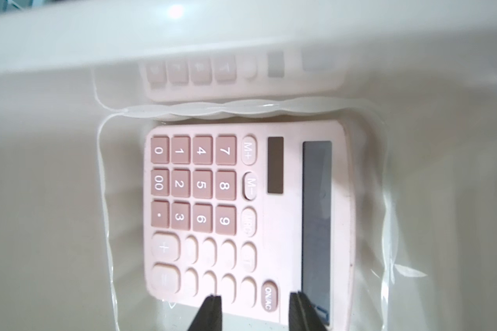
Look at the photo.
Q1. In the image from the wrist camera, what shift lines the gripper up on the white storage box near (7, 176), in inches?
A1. left by 4.7 inches; up by 0.9 inches

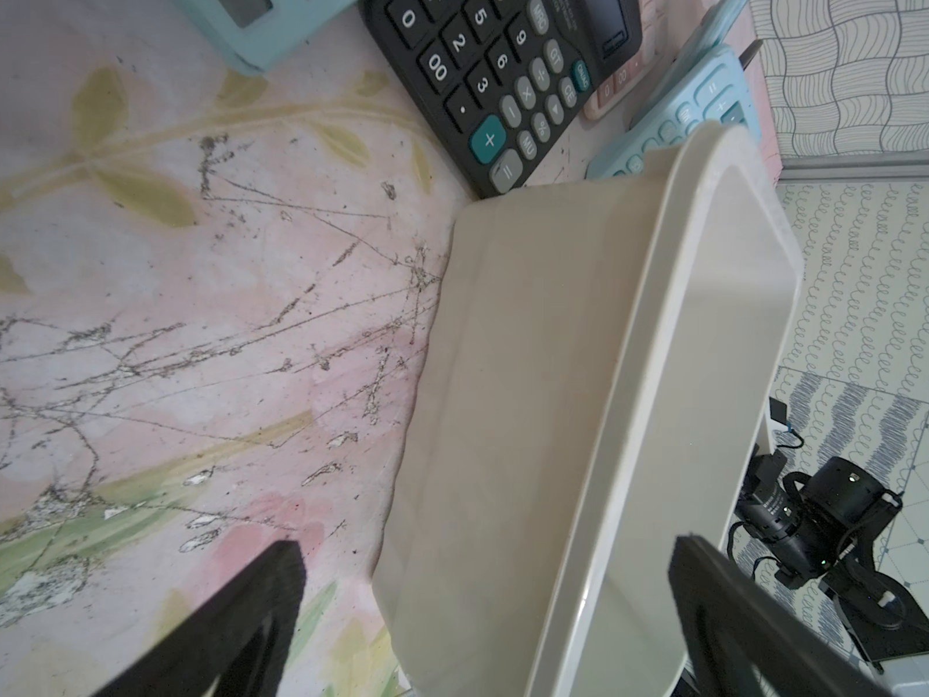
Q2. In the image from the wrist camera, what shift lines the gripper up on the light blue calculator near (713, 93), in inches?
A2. right by 6.2 inches; up by 4.3 inches

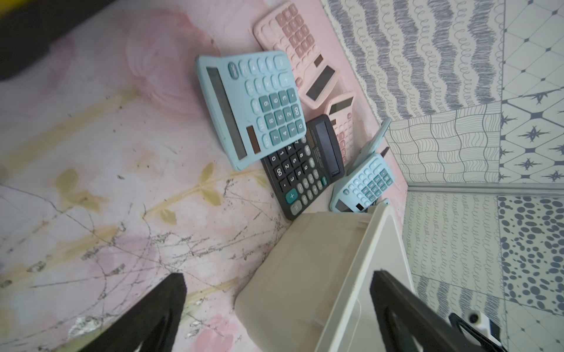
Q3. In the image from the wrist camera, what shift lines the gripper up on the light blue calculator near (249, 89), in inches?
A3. left by 1.4 inches; up by 2.4 inches

